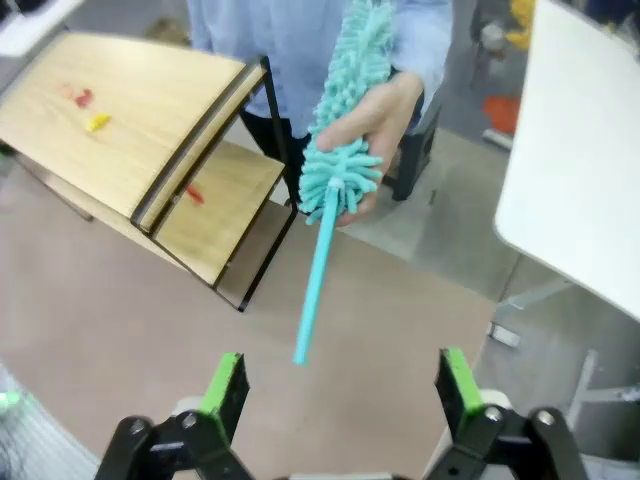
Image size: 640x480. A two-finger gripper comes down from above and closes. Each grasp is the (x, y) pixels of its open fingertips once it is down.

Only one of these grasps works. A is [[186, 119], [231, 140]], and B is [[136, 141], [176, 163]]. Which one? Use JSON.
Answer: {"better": "A", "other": "finger_hits_object"}

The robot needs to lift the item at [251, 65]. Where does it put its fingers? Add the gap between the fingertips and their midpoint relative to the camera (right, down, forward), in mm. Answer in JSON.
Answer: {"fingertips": [[186, 127], [227, 136]], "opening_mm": 43, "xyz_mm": [-100, -104, 297]}

